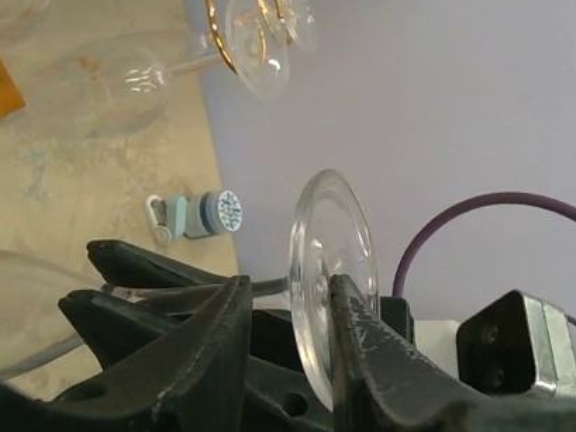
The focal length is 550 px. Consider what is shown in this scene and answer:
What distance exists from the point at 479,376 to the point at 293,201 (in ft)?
2.302

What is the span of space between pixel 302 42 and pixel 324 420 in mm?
307

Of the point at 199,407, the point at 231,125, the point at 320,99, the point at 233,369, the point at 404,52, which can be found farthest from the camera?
the point at 231,125

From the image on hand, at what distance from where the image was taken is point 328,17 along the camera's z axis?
841mm

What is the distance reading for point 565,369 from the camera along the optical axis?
19.0 cm

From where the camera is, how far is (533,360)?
188mm

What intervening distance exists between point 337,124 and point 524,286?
1.236ft

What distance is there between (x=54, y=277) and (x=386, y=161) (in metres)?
0.494

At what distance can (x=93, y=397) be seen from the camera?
2.77 inches

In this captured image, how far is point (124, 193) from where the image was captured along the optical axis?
0.701 metres

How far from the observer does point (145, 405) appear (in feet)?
0.208

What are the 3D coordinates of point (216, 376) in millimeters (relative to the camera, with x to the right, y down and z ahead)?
(-12, 27, 93)

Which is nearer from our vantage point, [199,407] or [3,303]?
[199,407]

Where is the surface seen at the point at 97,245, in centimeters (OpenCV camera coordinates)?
(-6.3, 1.0, 18.5)

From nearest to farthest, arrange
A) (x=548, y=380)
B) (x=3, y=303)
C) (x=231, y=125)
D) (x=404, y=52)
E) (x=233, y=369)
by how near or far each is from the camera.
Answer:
(x=233, y=369), (x=548, y=380), (x=3, y=303), (x=404, y=52), (x=231, y=125)

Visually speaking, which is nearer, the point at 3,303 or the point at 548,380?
the point at 548,380

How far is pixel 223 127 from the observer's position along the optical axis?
3.078 ft

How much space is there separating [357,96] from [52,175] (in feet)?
1.495

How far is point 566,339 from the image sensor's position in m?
0.197

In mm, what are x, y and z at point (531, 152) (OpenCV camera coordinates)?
(350, -91, 762)

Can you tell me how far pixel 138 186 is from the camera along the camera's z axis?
728 mm

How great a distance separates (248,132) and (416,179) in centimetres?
29.0

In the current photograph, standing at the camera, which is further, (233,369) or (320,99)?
(320,99)
